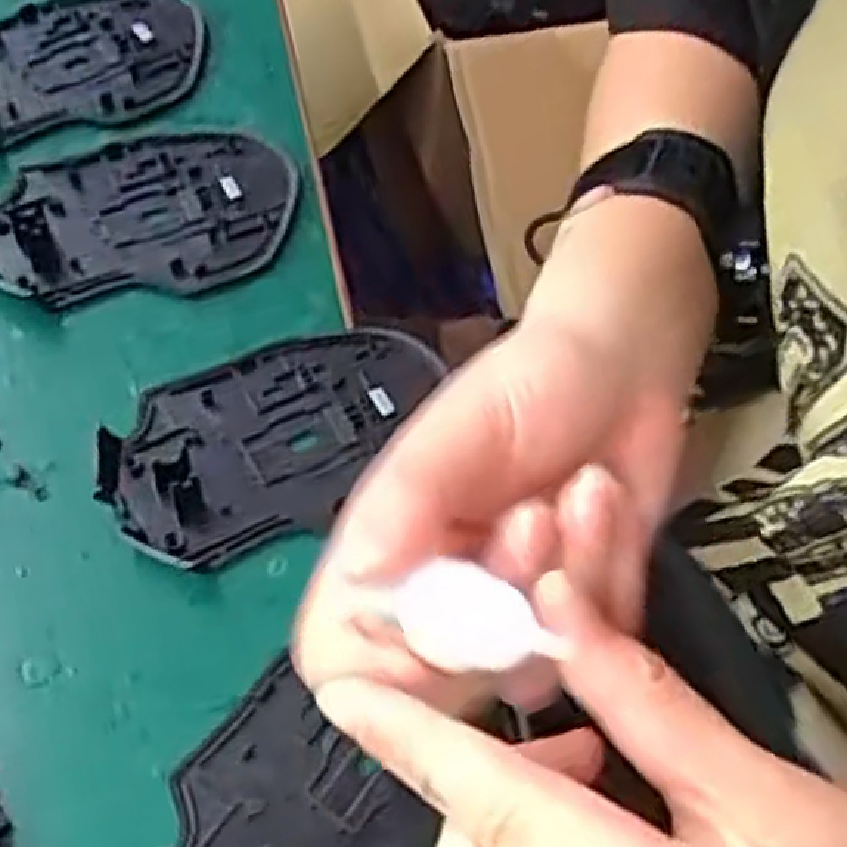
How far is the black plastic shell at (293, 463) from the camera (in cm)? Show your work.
Endpoints: (96, 494), (449, 370)
Actual size ~ 11.9 cm
Apparent size = sqrt((449 - 96)**2 + (494 - 370)**2) = 374 px
Focal length ~ 1110 px
Depth = focal length * actual size / apparent size = 1110 * 11.9 / 374 = 35.3 cm
